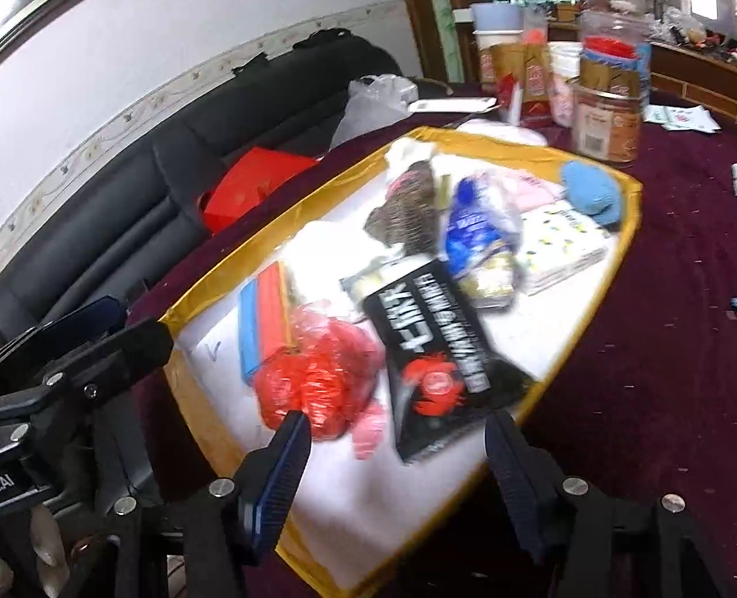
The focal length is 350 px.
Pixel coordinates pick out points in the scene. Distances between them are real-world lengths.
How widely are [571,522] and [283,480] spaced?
7.3cm

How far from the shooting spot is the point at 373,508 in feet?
0.48

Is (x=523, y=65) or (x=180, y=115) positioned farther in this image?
(x=180, y=115)

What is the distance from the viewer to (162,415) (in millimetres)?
227

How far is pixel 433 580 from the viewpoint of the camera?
0.389 ft

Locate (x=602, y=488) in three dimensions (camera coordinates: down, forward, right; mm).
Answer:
(88, 122, 109)

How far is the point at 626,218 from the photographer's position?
0.18 metres

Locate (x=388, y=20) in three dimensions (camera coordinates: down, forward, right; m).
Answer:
(-1.410, 1.375, 0.062)

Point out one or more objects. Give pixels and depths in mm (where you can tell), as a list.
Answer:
- black packet (440, 362): 155 mm
- tray (572, 334)
- red bag (320, 385): 171 mm

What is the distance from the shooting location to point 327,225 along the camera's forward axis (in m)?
0.26

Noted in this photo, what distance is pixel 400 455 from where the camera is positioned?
142 millimetres

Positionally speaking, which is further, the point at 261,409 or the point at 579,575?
the point at 261,409

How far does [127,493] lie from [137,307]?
0.56 m

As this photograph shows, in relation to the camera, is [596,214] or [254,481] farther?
[596,214]

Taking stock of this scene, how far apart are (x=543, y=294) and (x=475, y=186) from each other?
0.08m

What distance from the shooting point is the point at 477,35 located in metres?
0.37

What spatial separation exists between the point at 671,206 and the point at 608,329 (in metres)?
0.18

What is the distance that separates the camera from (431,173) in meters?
0.25
